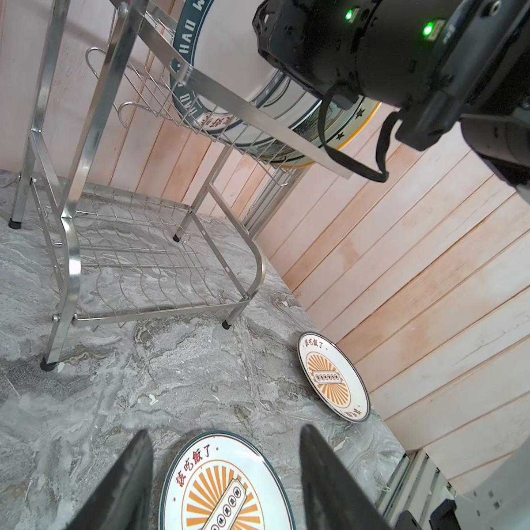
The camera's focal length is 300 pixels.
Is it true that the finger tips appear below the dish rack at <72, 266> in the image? yes
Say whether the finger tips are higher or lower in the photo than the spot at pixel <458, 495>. higher
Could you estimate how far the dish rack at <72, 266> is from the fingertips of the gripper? 23.8 cm
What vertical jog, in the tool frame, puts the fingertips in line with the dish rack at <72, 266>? down: 3.3 cm
